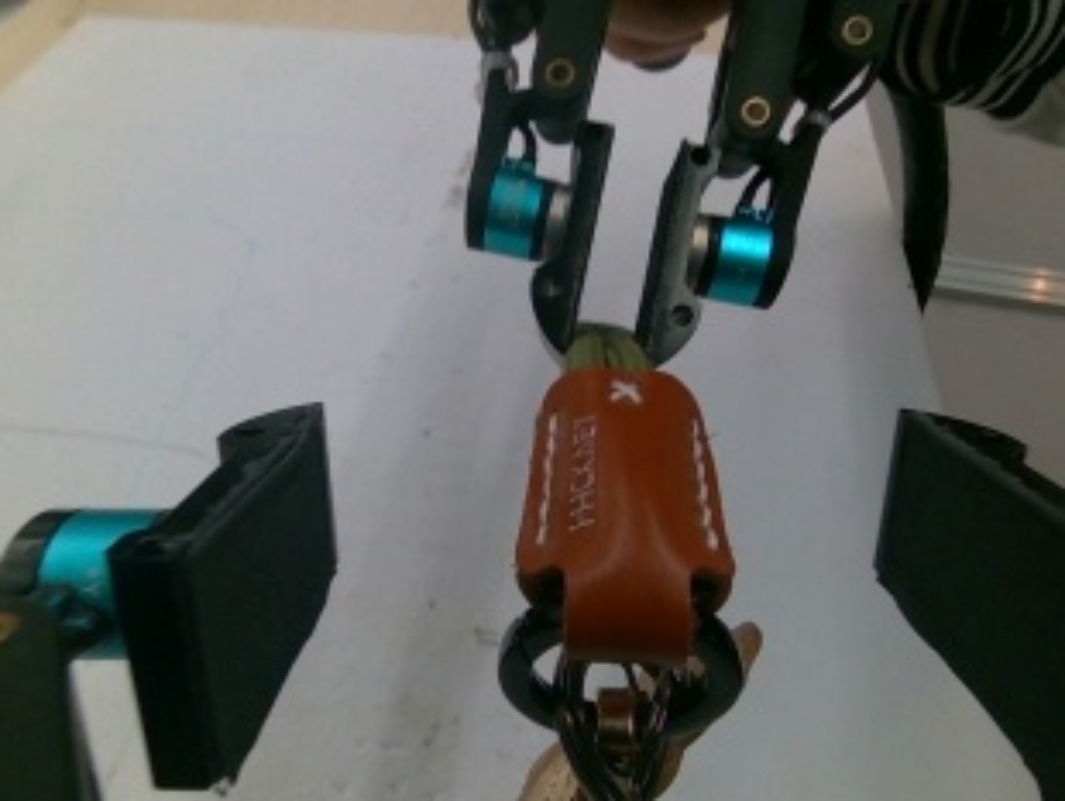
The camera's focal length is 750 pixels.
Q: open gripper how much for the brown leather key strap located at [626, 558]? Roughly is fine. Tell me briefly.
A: The brown leather key strap located at [626, 558]: about 2 centimeters.
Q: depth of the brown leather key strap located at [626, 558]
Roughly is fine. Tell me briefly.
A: The depth is 8 centimeters.
